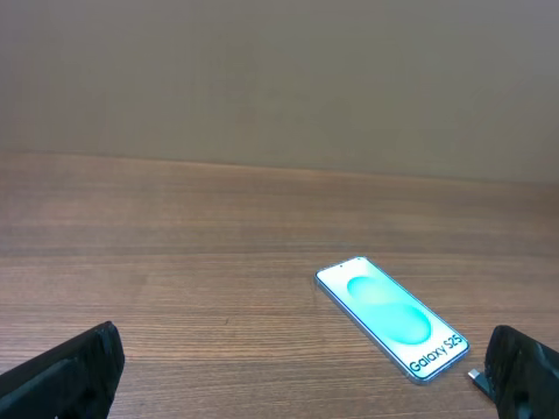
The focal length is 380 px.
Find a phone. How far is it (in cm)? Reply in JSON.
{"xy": [417, 339], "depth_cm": 32.7}
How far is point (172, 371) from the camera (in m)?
0.28
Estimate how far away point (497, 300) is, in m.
0.40
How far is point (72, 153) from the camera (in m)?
0.56
